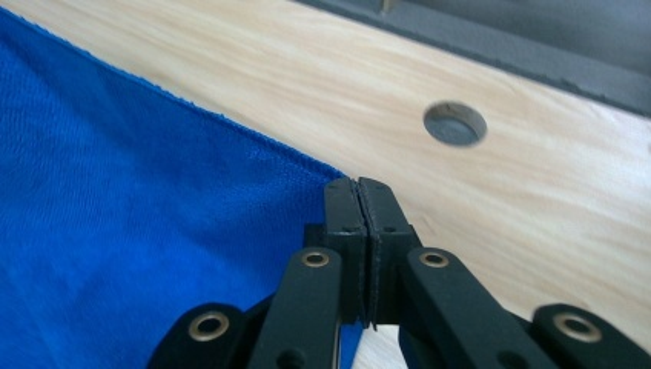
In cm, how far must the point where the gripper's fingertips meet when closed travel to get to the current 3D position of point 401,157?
14.6

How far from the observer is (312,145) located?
10.05 inches

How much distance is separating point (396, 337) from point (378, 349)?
1.2cm

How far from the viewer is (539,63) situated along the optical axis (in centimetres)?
121.3

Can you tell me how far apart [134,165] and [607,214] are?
0.31 m

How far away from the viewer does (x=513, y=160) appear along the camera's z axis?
24.6 cm

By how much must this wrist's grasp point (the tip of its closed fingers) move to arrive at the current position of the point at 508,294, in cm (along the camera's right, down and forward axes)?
(9.8, 5.7, 8.0)

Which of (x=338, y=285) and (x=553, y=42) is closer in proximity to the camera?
(x=338, y=285)

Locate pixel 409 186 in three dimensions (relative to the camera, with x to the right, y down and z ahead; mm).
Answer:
(59, 2, 234)

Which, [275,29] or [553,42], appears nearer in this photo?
[275,29]

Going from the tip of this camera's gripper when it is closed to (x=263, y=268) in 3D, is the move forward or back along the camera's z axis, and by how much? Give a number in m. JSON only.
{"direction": "forward", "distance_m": 0.070}

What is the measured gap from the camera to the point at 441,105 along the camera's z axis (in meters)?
0.28

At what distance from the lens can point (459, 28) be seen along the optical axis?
133.7cm

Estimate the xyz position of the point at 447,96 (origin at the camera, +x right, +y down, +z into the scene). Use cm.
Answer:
(10.5, -7.5, 28.4)

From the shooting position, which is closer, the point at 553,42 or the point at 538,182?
the point at 538,182

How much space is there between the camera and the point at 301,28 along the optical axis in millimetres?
340

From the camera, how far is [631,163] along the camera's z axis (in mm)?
244

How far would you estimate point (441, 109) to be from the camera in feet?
0.91

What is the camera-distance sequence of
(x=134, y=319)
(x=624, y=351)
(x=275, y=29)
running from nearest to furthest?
(x=624, y=351), (x=134, y=319), (x=275, y=29)

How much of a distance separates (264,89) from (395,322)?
24.8 cm

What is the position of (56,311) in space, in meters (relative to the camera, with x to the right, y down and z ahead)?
(-0.145, 0.069, 0.179)

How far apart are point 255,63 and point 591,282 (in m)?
0.30

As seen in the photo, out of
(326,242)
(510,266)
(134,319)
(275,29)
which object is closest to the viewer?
(326,242)

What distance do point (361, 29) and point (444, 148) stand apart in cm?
16.4

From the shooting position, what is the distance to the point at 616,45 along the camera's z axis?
1274 millimetres

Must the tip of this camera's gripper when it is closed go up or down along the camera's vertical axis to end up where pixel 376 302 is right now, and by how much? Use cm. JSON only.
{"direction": "down", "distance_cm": 2.2}

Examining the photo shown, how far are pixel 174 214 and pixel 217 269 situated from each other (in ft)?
0.14
